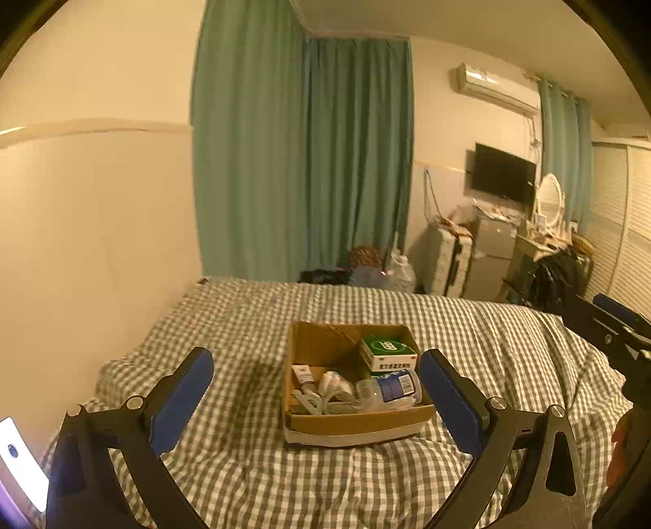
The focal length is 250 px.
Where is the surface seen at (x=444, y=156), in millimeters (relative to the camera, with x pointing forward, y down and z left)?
(1834, -1083, -1153)

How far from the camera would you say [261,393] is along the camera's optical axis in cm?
40.8

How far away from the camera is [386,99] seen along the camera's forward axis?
5.892 feet

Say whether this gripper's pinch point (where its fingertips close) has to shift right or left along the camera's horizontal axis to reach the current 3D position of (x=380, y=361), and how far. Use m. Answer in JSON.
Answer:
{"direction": "right", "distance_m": 0.100}

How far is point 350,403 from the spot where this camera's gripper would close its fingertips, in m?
0.27

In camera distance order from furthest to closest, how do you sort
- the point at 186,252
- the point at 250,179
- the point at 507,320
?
1. the point at 250,179
2. the point at 186,252
3. the point at 507,320

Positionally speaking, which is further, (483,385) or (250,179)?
(250,179)

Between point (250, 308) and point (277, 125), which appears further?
point (277, 125)

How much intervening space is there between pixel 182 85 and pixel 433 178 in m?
2.06

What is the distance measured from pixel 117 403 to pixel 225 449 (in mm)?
221

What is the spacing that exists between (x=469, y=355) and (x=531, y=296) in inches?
43.38

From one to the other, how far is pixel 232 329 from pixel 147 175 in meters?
0.44

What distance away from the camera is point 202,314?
0.59 m

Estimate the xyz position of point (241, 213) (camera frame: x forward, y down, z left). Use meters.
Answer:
(1.086, -0.292, 0.340)

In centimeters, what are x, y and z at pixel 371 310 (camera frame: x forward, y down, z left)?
(62.9, 8.3, -14.2)

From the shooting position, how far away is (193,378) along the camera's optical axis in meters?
0.09

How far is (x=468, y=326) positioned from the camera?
55.4cm

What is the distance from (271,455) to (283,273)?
1.54 m

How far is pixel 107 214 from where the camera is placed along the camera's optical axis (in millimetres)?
372

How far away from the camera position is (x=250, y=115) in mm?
990

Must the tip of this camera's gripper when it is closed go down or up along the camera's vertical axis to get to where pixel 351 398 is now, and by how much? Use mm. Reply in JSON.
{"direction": "down", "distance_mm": 153}

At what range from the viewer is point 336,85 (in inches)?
71.05

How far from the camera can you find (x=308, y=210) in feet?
7.43

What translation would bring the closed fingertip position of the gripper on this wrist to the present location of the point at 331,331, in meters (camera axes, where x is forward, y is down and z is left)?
(0.305, 0.059, -0.028)

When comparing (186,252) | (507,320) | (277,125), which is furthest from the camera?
(277,125)

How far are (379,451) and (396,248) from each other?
2.14 meters

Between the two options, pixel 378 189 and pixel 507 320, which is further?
pixel 378 189
